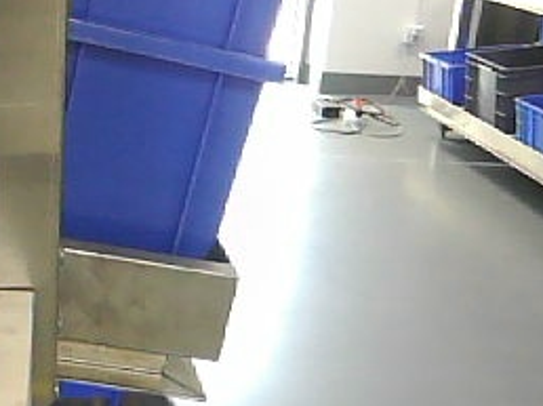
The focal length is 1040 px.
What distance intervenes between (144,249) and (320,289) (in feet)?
6.77

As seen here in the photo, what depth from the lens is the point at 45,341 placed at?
24.82 inches

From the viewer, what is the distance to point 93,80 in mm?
713

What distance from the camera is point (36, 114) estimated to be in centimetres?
62.2

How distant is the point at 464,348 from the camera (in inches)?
100.38

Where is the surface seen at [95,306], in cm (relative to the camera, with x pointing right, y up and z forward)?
(-12.0, -7.2, 71.8)

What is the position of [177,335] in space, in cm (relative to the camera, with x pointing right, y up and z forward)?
(-6.5, -9.4, 73.6)

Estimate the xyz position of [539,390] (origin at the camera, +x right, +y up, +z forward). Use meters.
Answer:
(0.569, -0.405, 2.376)

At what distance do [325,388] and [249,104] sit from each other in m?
1.61

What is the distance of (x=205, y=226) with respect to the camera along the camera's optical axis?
2.514 ft

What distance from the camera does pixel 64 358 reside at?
74.0cm

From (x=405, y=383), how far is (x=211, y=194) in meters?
1.66

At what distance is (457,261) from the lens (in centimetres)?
310.8

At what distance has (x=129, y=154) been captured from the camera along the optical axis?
29.05 inches

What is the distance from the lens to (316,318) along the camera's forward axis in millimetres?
2623
